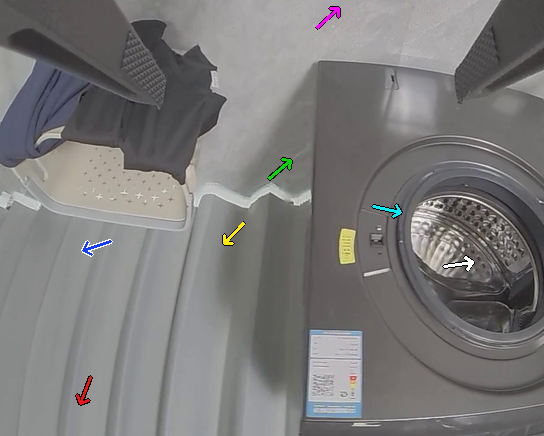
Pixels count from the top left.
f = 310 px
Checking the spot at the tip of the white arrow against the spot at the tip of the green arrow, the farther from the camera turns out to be the spot at the tip of the green arrow.
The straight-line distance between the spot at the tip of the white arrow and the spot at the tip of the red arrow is 129.3 cm.
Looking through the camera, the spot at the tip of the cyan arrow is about 46.6 cm away.
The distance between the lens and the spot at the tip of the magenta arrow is 58.2 cm.
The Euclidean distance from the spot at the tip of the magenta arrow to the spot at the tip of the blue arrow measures 122.2 cm.
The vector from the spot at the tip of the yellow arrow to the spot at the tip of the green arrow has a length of 38.6 cm.
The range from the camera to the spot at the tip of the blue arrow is 119.5 cm.
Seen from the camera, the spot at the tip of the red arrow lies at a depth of 87.5 cm.
